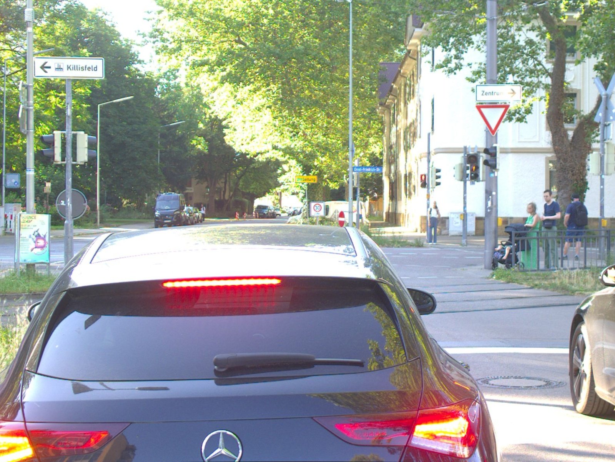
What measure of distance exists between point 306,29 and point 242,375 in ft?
203

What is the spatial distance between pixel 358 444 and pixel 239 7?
58.9 meters

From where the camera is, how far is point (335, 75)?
202 ft

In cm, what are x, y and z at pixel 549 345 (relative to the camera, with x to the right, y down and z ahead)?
(264, 124, 1446)

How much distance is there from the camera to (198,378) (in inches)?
149

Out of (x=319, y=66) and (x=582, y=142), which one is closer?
(x=582, y=142)

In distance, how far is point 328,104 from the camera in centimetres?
6248

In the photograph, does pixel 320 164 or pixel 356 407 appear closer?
pixel 356 407

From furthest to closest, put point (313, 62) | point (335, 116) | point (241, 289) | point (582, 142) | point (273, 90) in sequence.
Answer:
point (273, 90) → point (335, 116) → point (313, 62) → point (582, 142) → point (241, 289)

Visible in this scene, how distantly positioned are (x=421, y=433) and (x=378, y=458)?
0.45ft

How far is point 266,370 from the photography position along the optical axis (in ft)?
12.6

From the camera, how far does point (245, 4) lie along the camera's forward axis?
61291mm

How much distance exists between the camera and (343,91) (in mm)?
63986

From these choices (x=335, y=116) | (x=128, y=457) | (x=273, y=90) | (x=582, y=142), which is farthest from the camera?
(x=273, y=90)

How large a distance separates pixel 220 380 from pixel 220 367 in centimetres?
11

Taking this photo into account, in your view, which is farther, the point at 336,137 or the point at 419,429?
the point at 336,137

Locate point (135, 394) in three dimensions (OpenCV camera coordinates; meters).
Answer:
(-0.48, 0.45, 3.67)

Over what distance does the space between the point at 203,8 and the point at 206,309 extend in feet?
201

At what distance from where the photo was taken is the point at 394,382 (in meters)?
3.85

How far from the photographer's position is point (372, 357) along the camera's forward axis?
3.89 m

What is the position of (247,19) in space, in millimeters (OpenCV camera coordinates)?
(-2841, -9884, 62024)

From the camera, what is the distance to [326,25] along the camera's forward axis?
6674 centimetres

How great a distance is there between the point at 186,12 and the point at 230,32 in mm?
2287
